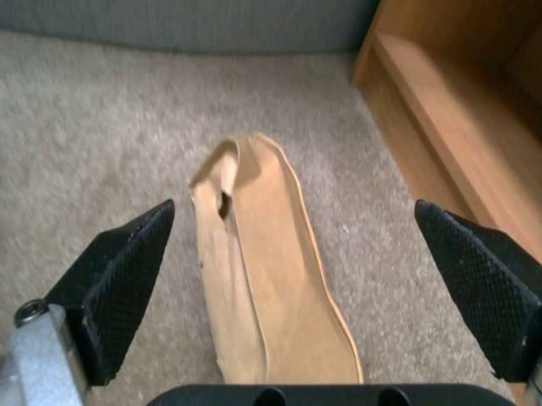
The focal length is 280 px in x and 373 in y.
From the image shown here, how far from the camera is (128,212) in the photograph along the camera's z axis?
28.3cm

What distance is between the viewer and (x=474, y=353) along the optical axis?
12.74 inches

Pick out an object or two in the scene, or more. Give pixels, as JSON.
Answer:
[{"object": "tan packet", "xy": [265, 276]}]

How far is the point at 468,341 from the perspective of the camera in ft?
1.082

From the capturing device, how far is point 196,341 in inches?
9.80
